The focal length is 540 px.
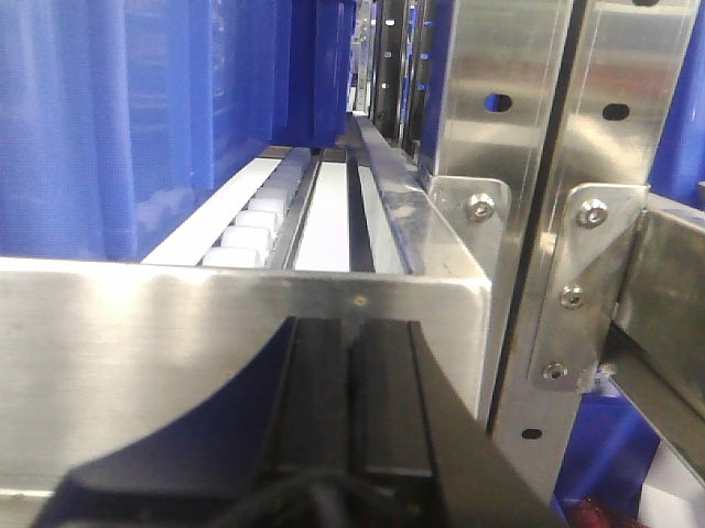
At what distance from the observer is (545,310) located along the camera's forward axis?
29.8cm

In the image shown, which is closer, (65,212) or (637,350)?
(65,212)

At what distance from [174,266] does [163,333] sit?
2.0 centimetres

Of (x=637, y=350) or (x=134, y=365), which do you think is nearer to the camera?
(x=134, y=365)

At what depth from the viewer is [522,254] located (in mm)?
286

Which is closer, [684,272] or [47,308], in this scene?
[47,308]

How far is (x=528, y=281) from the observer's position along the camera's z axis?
11.39 inches

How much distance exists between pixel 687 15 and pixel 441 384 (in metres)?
0.232

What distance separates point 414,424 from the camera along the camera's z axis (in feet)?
0.249

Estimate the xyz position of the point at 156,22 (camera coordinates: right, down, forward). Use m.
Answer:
(-0.067, -0.079, 0.200)

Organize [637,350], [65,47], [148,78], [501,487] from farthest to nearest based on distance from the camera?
[637,350]
[148,78]
[65,47]
[501,487]

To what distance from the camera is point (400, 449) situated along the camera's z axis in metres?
0.071

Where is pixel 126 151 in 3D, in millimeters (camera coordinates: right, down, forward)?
(-71, -30, 183)

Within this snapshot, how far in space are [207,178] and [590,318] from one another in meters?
0.219

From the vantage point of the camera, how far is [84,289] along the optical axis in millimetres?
154

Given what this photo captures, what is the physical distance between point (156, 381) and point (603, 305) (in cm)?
23.8

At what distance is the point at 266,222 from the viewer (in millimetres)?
317

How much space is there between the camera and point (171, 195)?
241 millimetres

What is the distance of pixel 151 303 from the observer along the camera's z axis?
15.5cm

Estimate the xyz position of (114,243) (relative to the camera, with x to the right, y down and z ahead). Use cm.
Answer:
(-7.8, 0.1, 18.8)

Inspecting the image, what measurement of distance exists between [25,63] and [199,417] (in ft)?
0.378

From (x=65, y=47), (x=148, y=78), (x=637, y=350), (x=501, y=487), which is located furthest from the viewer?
(x=637, y=350)
